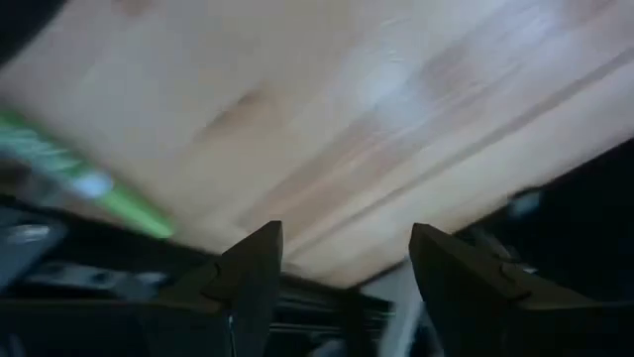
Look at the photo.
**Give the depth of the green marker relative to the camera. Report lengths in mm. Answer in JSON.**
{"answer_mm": 112}

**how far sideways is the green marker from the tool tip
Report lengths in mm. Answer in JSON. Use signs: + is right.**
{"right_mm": -114}

